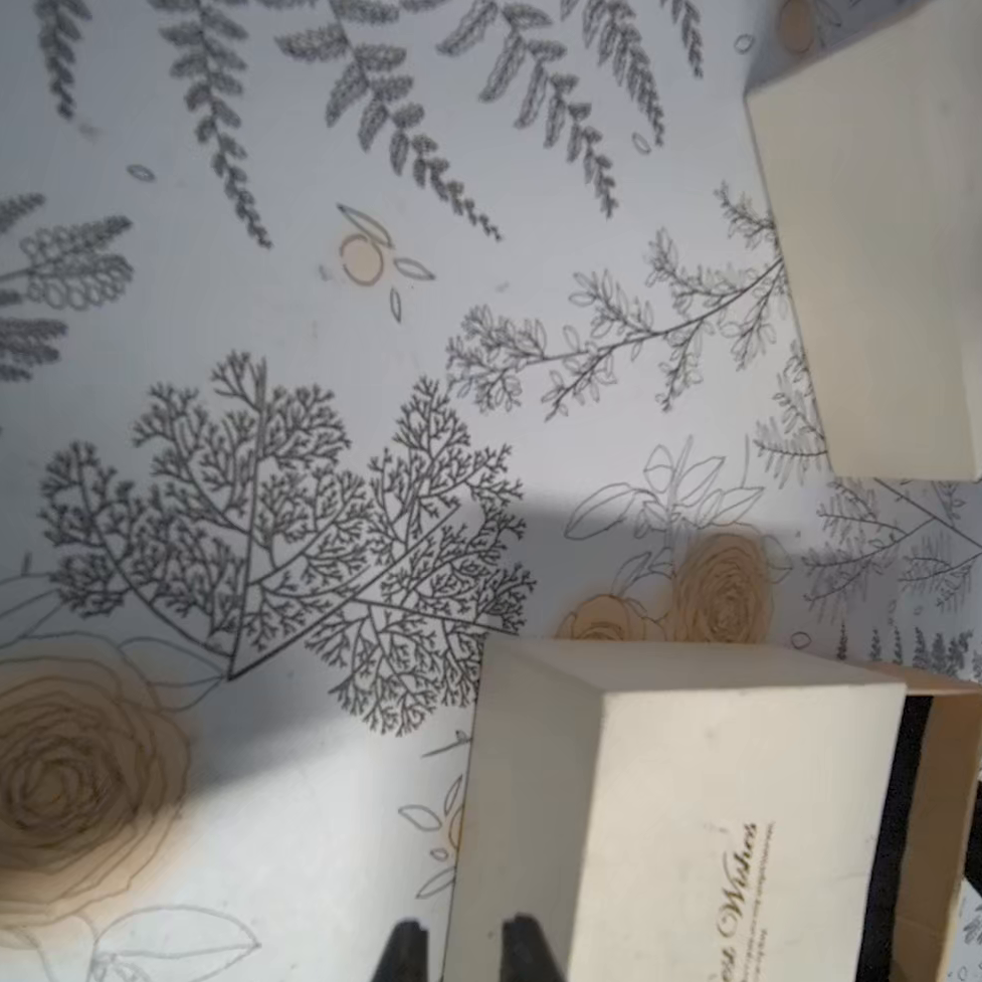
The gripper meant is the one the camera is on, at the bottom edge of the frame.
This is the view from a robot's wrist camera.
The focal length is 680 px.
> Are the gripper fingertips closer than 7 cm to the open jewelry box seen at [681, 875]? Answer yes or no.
yes
